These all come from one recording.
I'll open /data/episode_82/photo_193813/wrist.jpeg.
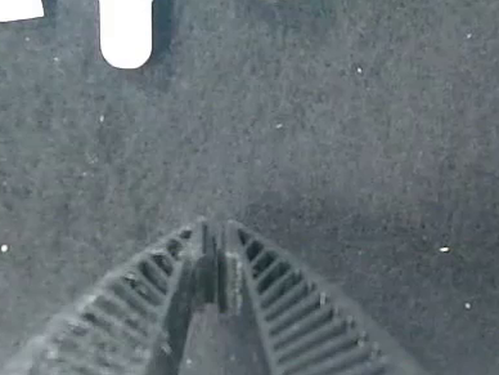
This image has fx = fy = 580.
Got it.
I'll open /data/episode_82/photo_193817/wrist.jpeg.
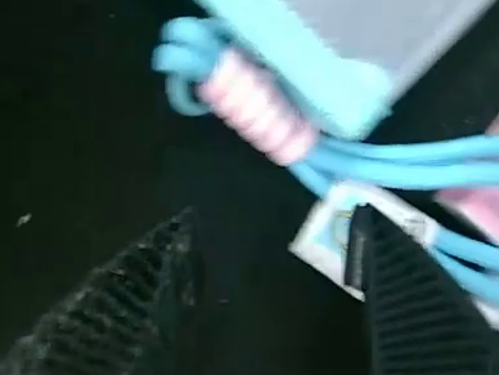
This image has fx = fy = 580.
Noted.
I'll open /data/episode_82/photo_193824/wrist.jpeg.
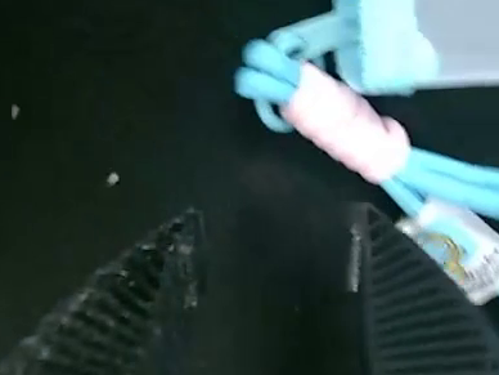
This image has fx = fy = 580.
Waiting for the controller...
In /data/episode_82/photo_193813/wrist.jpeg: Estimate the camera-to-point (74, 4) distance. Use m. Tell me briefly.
Its depth is about 0.161 metres.
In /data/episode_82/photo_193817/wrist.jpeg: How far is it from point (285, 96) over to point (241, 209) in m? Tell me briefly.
Close to 0.036 metres.
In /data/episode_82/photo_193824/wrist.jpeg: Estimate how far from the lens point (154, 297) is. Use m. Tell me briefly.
About 0.107 metres.
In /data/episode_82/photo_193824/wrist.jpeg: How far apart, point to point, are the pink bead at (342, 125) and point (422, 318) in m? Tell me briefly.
Somewhere around 0.056 metres.
